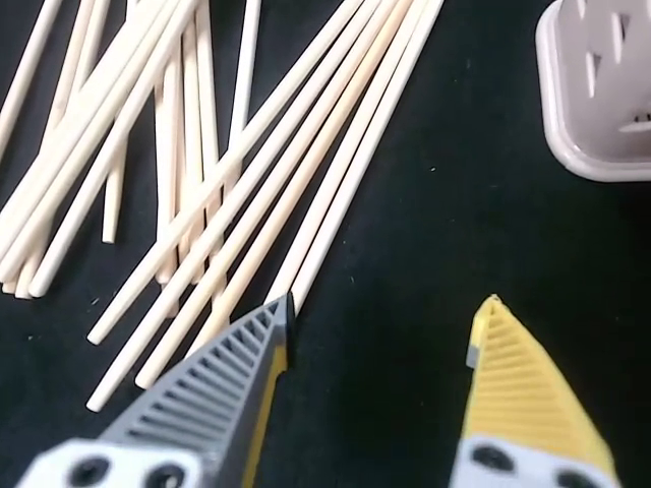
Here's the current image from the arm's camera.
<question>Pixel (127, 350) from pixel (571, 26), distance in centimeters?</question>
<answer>Roughly 18.0cm</answer>
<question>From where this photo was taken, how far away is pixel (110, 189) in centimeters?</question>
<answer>Roughly 17.1cm</answer>
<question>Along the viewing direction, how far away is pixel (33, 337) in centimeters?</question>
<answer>Roughly 16.4cm</answer>
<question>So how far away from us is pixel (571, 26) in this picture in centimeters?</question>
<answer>Roughly 15.0cm</answer>
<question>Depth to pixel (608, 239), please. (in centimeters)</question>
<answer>Roughly 15.0cm</answer>
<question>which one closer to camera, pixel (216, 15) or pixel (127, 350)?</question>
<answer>Pixel (127, 350)</answer>
